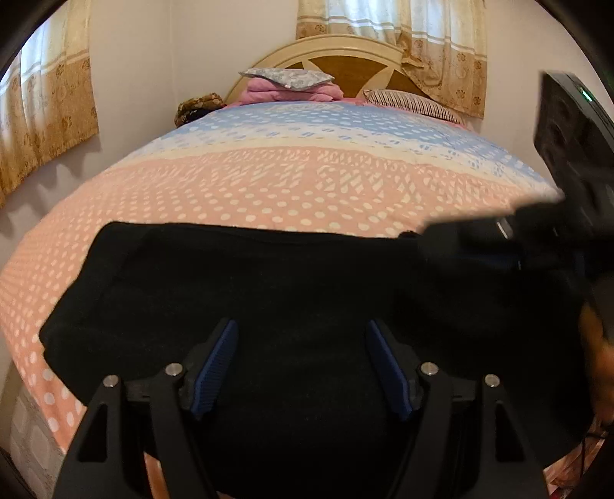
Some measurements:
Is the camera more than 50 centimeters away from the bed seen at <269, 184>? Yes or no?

no

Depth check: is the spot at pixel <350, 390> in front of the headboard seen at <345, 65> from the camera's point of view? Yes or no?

yes

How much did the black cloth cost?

Can't tell from the photo.

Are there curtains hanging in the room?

Yes, there are patterned curtains hanging in the room.

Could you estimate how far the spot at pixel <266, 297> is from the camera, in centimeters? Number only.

11.7

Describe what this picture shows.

A black gripper is in front of a bed with a dark cloth lying on its patterned pink and blue cover, with pillows, a headboard and curtains behind.

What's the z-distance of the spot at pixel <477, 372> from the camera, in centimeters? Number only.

8.7

